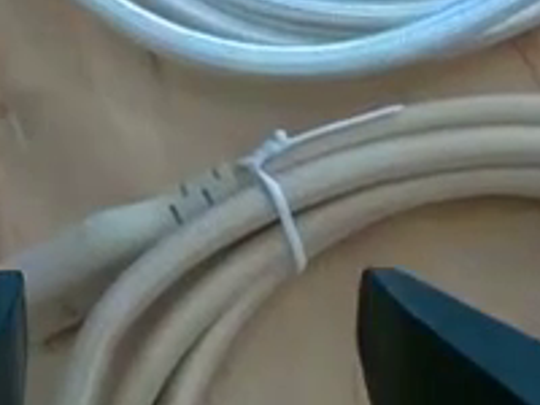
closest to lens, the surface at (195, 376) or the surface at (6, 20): the surface at (195, 376)
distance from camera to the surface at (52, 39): 17.9 centimetres
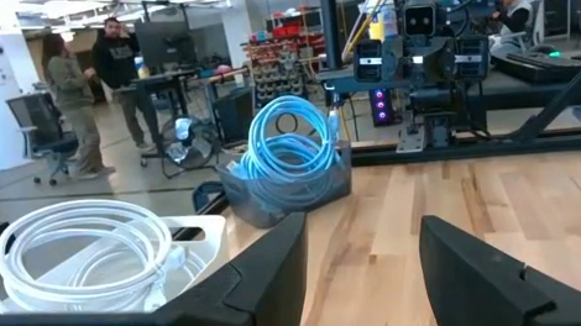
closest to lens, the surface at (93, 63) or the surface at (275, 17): the surface at (93, 63)
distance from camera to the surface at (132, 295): 38.5 centimetres
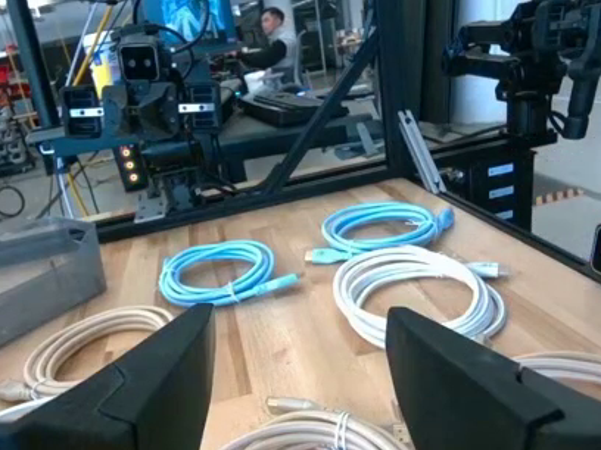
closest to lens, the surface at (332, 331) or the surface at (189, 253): the surface at (332, 331)
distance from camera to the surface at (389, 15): 72.2 centimetres
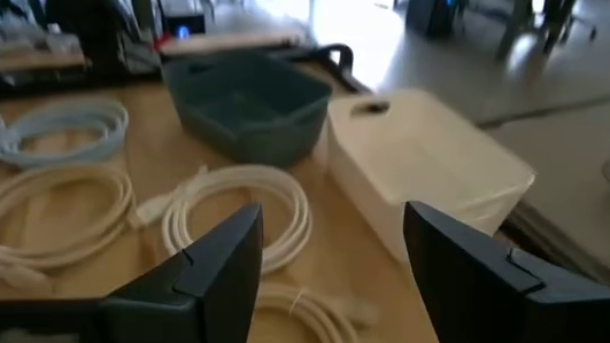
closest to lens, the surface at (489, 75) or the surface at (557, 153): the surface at (557, 153)
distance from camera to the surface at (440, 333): 9.5 centimetres
